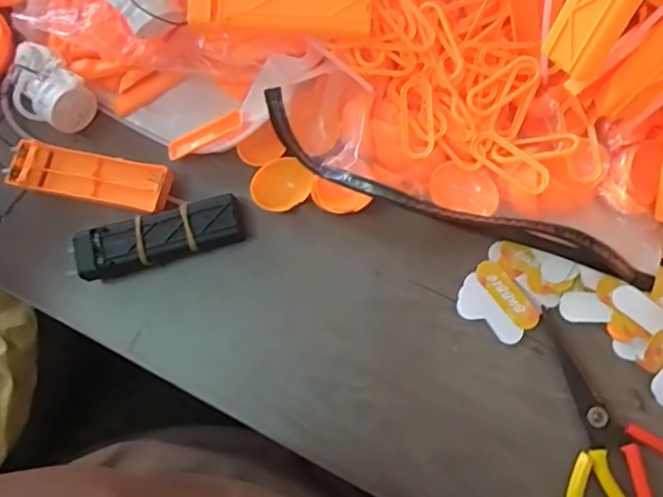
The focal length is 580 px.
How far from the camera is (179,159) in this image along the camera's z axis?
41.6cm

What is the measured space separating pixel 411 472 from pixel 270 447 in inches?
4.68

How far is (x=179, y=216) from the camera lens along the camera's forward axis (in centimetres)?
39.5

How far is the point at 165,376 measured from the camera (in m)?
0.40

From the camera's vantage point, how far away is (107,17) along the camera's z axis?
399 millimetres

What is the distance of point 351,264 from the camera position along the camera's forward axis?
398 mm

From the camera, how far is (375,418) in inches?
15.07

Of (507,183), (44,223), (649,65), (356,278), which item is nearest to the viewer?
(649,65)

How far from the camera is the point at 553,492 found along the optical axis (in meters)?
0.35

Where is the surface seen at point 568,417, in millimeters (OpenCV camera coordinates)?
(149, 106, 357)

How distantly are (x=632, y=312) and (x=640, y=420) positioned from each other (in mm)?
66

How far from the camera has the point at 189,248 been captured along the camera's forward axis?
15.66 inches

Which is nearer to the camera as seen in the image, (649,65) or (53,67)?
(649,65)

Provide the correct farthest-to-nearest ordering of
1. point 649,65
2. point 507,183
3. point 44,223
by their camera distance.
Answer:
1. point 44,223
2. point 507,183
3. point 649,65

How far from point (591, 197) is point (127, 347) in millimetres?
322

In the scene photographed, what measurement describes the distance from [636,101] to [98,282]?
1.197 ft

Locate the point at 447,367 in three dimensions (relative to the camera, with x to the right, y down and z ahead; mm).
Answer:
(77, 78, 380)

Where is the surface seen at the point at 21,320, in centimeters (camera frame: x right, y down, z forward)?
(-23.7, 5.4, 46.3)

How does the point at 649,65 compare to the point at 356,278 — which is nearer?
the point at 649,65

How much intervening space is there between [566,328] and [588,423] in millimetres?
59

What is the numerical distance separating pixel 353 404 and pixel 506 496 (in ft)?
0.36

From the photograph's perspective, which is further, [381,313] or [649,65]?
[381,313]

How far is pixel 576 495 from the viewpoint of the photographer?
1.129 ft
